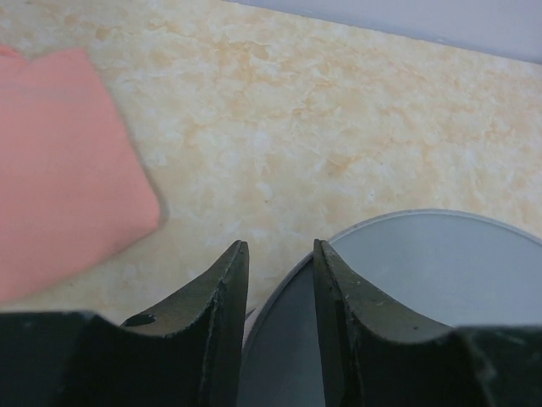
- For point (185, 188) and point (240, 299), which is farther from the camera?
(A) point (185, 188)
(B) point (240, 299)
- (A) point (185, 188)
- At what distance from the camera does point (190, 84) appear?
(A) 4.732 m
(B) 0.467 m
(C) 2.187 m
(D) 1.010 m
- (B) 0.467 m
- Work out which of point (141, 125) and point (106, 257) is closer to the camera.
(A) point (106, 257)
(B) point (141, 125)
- (A) point (106, 257)
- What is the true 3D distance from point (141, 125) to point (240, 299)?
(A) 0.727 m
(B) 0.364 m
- (B) 0.364 m
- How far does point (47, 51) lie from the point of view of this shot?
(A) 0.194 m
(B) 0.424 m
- (B) 0.424 m
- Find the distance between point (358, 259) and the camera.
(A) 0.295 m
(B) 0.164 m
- (B) 0.164 m
